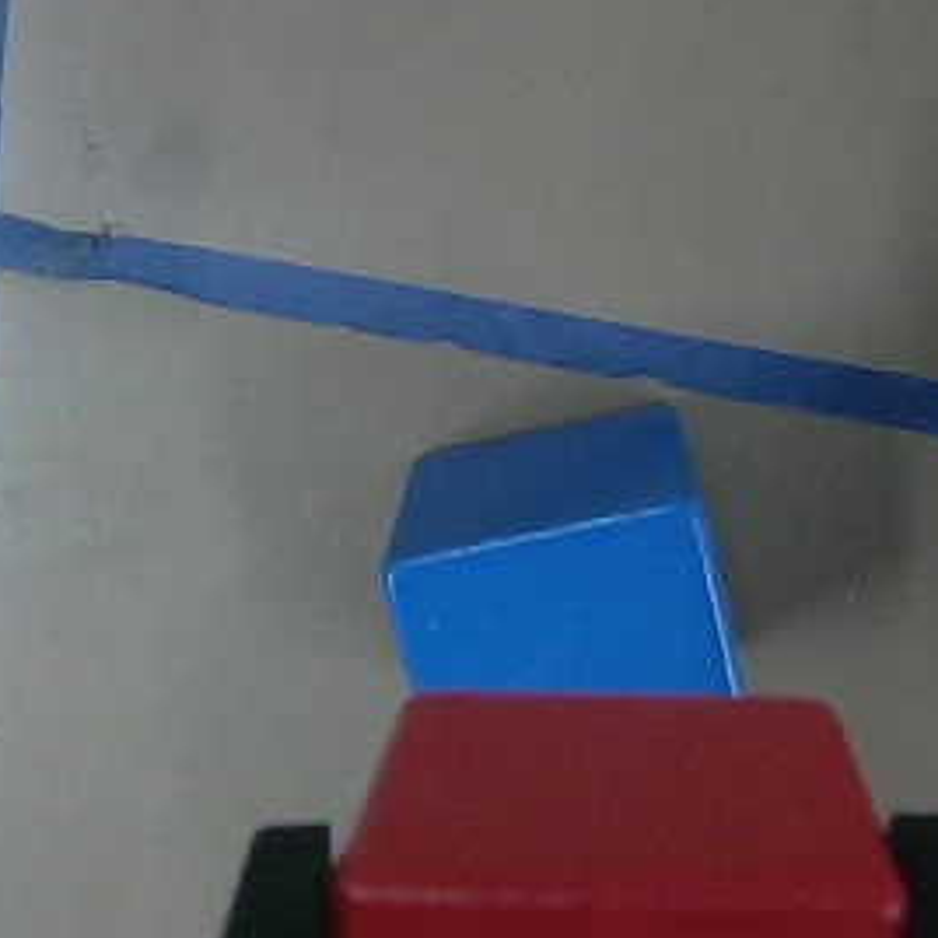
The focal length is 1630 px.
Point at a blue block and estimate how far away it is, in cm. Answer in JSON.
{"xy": [554, 568], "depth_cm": 24.2}
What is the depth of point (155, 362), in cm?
28.7
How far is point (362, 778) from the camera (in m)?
0.30
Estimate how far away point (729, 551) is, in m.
0.29
